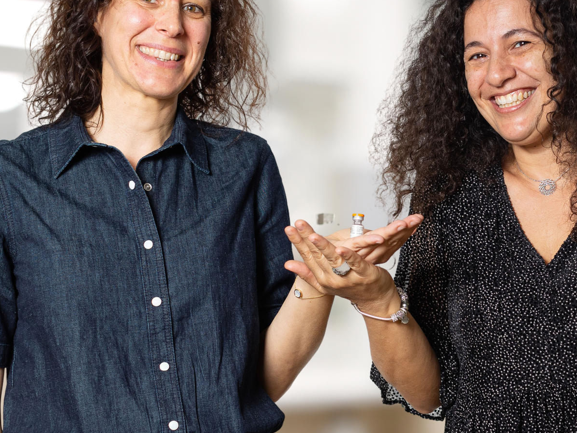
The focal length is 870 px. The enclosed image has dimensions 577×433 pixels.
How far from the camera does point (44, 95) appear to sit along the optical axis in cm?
120

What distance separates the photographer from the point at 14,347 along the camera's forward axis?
1056 millimetres

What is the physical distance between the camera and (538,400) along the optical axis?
3.48 ft

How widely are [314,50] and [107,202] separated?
2537 millimetres

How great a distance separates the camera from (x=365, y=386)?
269cm

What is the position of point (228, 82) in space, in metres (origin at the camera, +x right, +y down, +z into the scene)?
(-0.08, -0.18, 1.26)

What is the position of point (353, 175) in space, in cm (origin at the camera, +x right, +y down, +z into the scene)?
(24, -15, 322)

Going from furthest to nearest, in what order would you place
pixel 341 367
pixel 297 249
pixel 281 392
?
1. pixel 341 367
2. pixel 281 392
3. pixel 297 249

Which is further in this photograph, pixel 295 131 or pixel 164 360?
pixel 295 131

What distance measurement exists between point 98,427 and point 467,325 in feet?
1.56

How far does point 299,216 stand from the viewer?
3221mm

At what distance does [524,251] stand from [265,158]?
36cm

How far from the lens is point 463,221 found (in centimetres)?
116

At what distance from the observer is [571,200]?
1115 mm

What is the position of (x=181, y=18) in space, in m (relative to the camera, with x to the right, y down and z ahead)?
(-0.12, -0.23, 1.10)

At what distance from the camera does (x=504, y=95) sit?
1131 millimetres

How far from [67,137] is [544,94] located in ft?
1.97

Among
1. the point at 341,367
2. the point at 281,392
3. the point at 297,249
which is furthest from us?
the point at 341,367

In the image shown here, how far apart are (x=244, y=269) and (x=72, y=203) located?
0.70ft

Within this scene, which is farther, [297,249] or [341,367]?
[341,367]

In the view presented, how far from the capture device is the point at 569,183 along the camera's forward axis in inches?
44.9

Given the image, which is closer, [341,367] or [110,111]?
[110,111]

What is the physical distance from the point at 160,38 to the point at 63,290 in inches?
12.3
